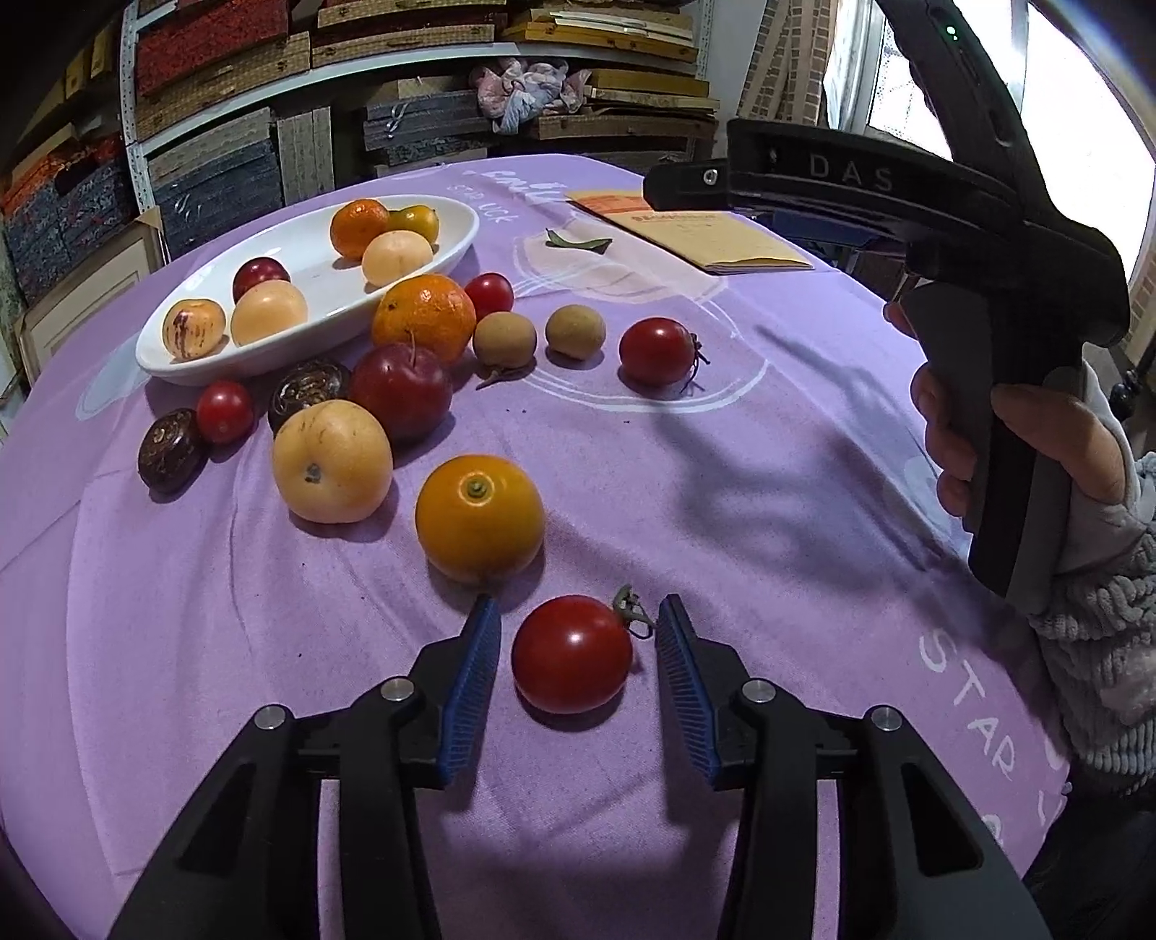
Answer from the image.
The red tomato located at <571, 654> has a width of 2.9 cm.
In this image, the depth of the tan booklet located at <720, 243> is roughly 32.1 cm.
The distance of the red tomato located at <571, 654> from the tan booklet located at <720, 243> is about 35.6 cm.
